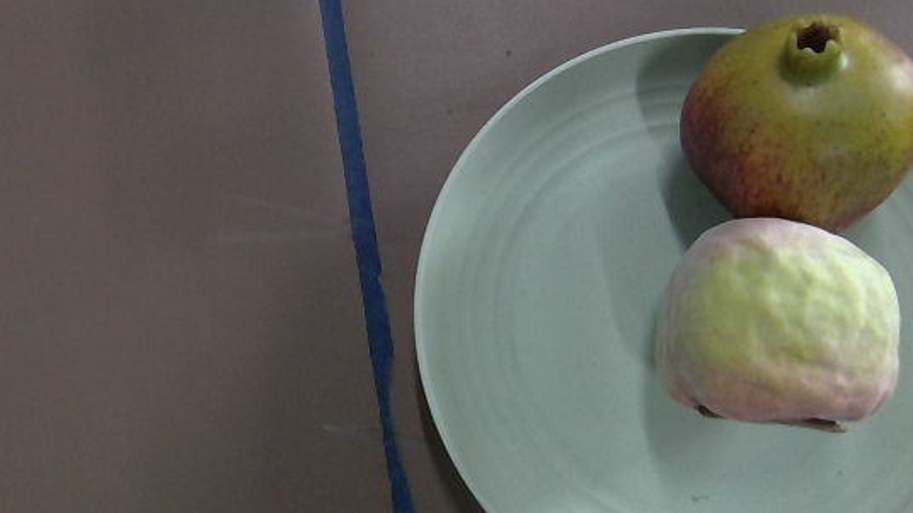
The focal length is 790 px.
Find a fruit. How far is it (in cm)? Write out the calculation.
Pixel: (798, 113)
Edges: (796, 17), (796, 219)
Size in the image = 219 − 17 = 202 px
Real size ≈ 6.7 cm
Depth = focal length × real size ÷ size in the image = 790 × 6.7 ÷ 202 = 26.2 cm
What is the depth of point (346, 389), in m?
0.34
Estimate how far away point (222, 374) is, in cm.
34.3
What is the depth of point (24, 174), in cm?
37.3
